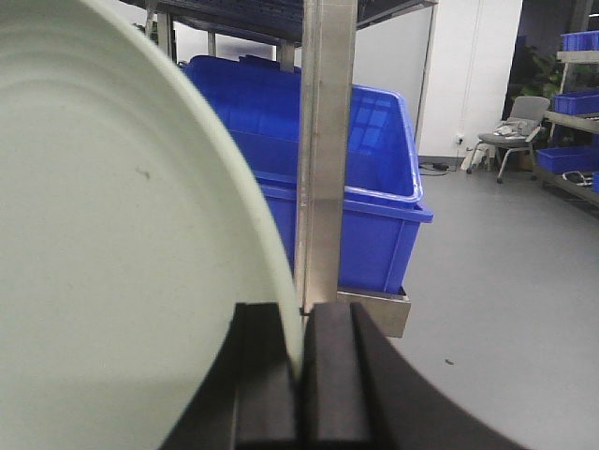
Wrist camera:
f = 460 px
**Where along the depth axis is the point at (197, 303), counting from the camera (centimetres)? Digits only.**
13.3

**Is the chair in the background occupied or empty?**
The chair is empty.

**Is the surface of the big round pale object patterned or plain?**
Its surface is plain, apart from a tiny dark speck.

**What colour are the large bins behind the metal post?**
Blue

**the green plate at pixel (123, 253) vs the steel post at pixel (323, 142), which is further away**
steel post

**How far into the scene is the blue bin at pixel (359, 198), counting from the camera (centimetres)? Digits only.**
70.2

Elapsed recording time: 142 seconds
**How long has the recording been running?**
The recording has been running for 142 seconds.

